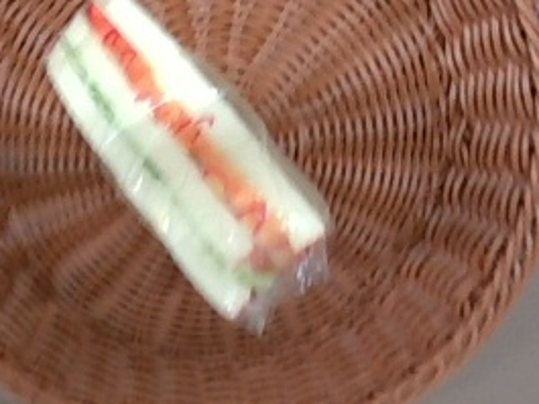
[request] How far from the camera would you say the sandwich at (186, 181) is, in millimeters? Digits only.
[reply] 284
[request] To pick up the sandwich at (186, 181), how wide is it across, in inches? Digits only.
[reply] 2.1
